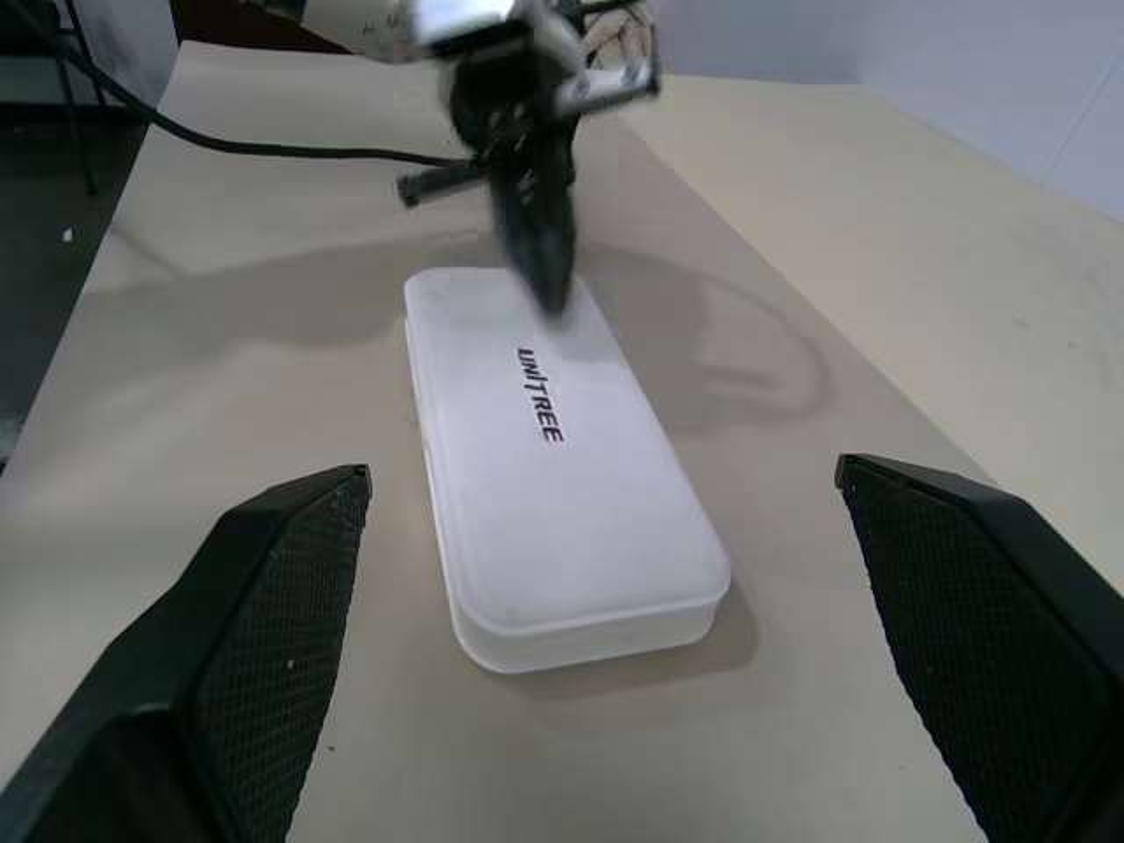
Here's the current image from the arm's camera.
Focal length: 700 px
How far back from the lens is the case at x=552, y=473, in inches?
8.9 in
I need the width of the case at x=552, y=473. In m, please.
0.083 m
